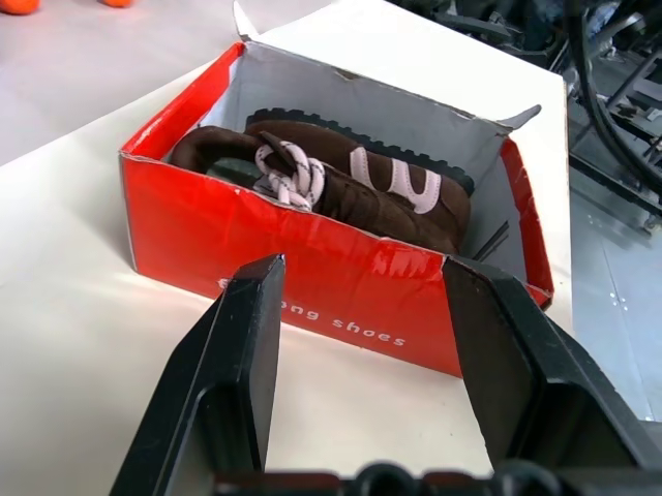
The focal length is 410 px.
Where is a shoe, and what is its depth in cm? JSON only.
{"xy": [302, 181], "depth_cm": 19.3}
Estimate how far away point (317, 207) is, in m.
0.199
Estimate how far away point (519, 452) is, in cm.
6.6
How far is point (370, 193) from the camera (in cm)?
21.4
